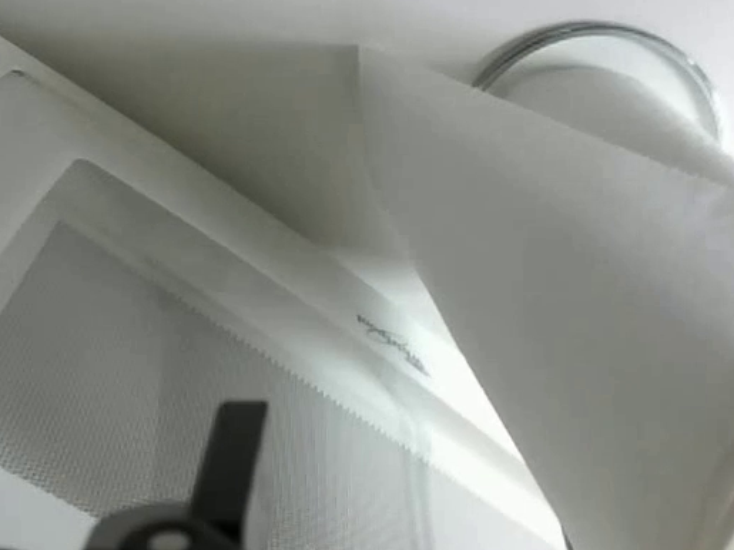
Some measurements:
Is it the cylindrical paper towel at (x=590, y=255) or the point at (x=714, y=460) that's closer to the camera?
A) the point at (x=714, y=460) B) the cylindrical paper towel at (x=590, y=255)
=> A) the point at (x=714, y=460)
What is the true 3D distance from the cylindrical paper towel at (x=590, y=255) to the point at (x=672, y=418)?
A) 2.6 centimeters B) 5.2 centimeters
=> B) 5.2 centimeters
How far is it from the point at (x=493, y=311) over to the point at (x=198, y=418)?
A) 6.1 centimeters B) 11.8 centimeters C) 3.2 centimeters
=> B) 11.8 centimeters
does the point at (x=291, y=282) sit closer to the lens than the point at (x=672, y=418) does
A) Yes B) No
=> B) No
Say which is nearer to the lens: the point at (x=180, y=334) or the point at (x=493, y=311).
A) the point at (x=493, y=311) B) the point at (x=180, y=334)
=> A) the point at (x=493, y=311)
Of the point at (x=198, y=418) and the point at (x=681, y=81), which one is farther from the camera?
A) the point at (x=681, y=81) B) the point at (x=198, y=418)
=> A) the point at (x=681, y=81)
